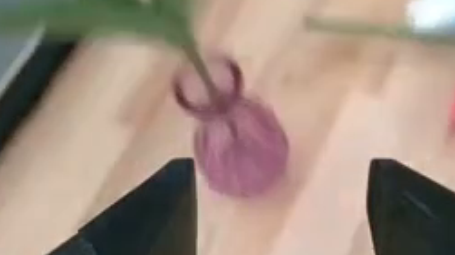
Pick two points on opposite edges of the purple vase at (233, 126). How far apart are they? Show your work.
Physical size: about 5.0 cm
Edge pixels: (194, 142), (272, 112)
Size in the image = sqrt((272 - 194)^2 + (142 - 112)^2) = 84 px
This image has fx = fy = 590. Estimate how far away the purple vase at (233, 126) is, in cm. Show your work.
Depth = focal length * physical size / size in the image = 590 * 5.0 / 84 = 35.1 cm
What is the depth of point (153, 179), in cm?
9.6
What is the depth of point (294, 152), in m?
0.40
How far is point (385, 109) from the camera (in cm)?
40.1
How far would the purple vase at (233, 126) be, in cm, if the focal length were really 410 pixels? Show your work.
Depth = focal length * physical size / size in the image = 410 * 5.0 / 84 = 24.4 cm
